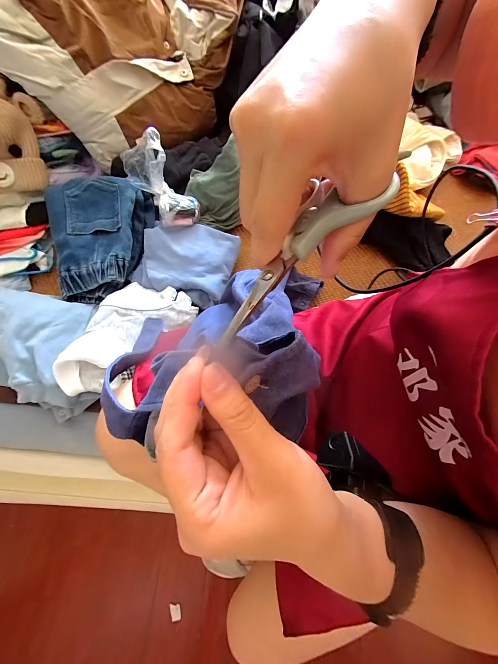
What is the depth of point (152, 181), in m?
0.44
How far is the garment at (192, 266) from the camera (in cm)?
50.0
